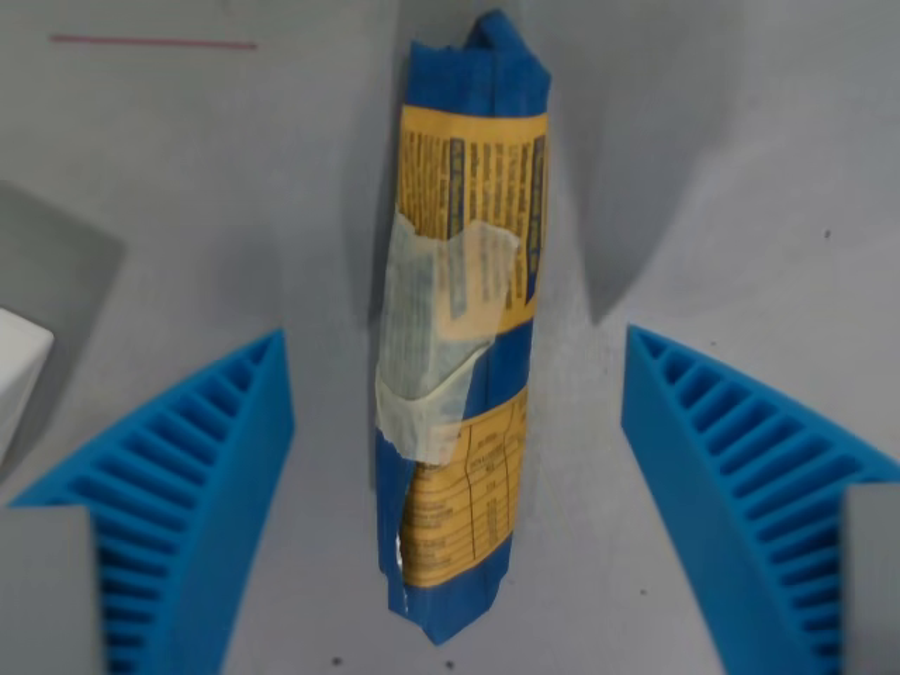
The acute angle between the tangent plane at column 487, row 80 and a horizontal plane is 27°.
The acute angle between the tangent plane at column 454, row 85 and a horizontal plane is 49°.
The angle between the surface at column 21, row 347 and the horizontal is 88°.
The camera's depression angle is 63°.
